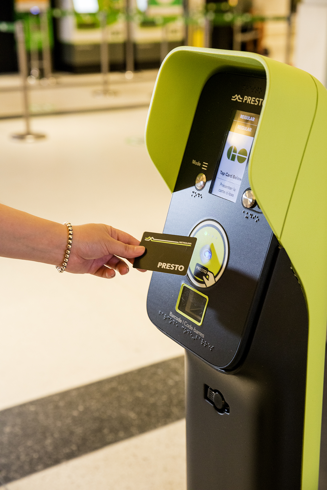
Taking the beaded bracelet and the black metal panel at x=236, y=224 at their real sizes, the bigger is the black metal panel.
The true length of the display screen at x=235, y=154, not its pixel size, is 0.11 m.
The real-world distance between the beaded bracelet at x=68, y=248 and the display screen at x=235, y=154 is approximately 0.28 m.
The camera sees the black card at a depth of 1.08 m.
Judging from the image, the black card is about 0.08 m long.
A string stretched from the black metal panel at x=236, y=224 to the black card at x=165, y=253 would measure 0.10 m.
